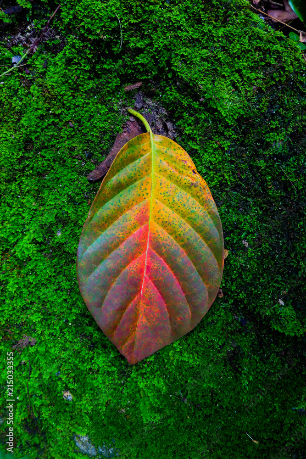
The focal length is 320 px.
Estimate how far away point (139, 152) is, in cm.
18.4
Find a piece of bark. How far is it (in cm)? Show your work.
Position in the image: (116, 147)
Endpoints: (91, 181), (137, 121)
Size in pixels = √((137 − 91)² + (181 − 121)²) = 76 px
Actual size ≈ 4.9 cm
Depth = focal length × actual size ÷ size in pixels = 320 × 4.9 ÷ 76 = 20.6 cm
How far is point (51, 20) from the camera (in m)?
0.194
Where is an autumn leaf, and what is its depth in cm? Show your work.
Position in the image: (150, 248)
Endpoints: (142, 358), (146, 121)
Size in pixels = √((146 − 142)² + (358 − 121)²) = 237 px
Actual size ≈ 13.4 cm
Depth = focal length × actual size ÷ size in pixels = 320 × 13.4 ÷ 237 = 18.1 cm
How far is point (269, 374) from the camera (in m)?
0.207
